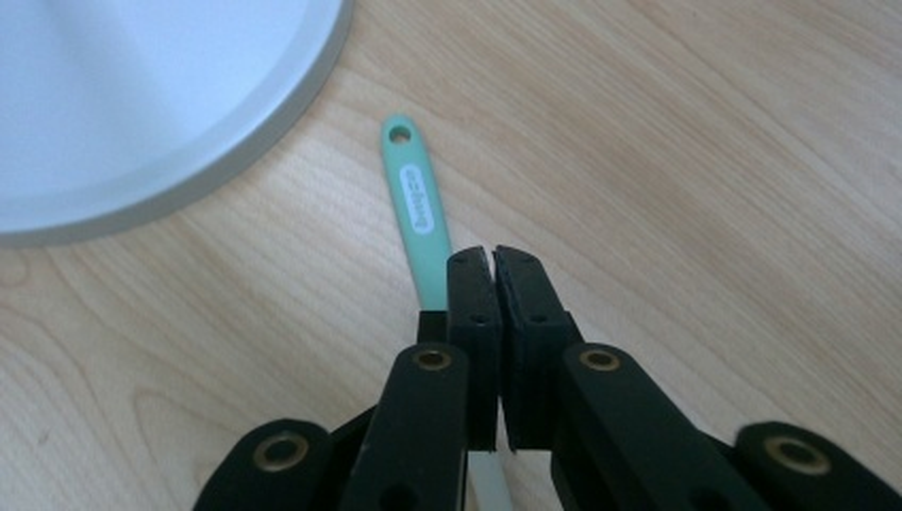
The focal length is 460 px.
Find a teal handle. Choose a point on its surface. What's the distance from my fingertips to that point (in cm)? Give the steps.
Where the fingertips would meet: at (486, 282), depth ≈ 11.2 cm
Teal handle: at (413, 196), depth ≈ 15.1 cm
Ahead = object depth − fingertip depth = 15.1 − 11.2 = 3.9 cm
Right of the fingertips ≈ -2.1 cm
Down from the fingertips ≈ -2.5 cm
Straight-line distance = √(ahead² + right² + down²) = √(3.9² + (-2.1)² + (-2.5)²) = 5.1 cm
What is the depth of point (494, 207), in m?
0.16
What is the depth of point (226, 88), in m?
0.16
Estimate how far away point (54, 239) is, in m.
0.15
